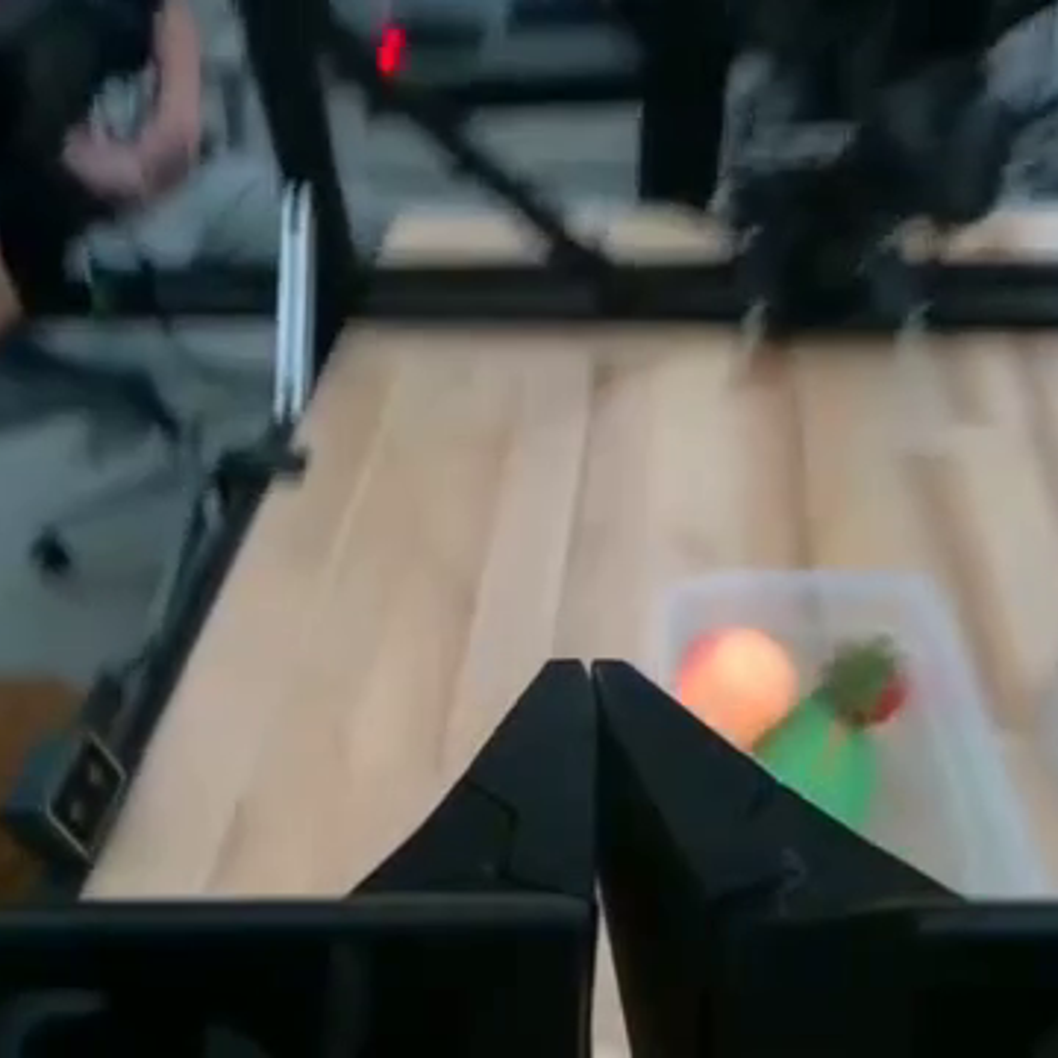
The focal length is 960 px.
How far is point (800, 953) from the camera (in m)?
0.051
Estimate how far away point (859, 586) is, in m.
0.404
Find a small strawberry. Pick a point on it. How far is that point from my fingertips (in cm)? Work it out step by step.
Where the fingertips would meet: at (607, 699), depth ≈ 10.9 cm
Small strawberry: at (865, 686), depth ≈ 40.1 cm
Forward = object depth − fingertip depth = 40.1 − 10.9 = 29.2 cm
Right of the fingertips ≈ 13.7 cm
Down from the fingertips ≈ 4.4 cm
Straight-line distance = √(forward² + right² + down²) = √(29.2² + 13.7² + 4.4²) = 32.6 cm
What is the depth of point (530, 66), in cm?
93.7
